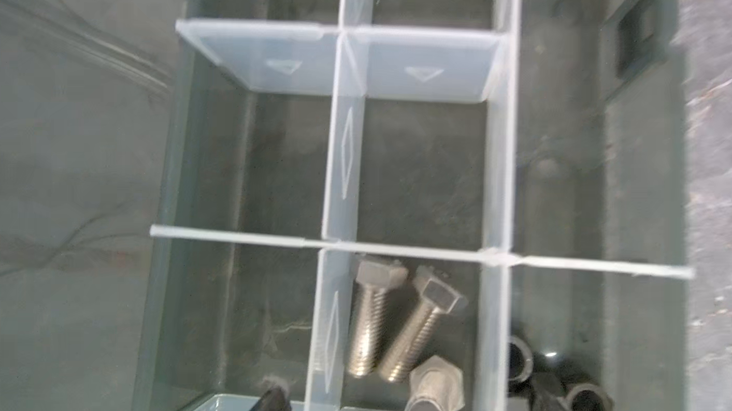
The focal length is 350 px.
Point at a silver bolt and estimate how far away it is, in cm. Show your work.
Position in the image: (442, 298)
Endpoints: (384, 356), (445, 282)
Size in the image = √((445 − 384)² + (356 − 282)²) = 96 px
Physical size ≈ 4.4 cm
Distance from the camera = focal length × physical size / size in the image = 350 × 4.4 / 96 = 16.0 cm
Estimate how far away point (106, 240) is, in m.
0.180
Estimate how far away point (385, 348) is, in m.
0.165
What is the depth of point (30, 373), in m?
0.176
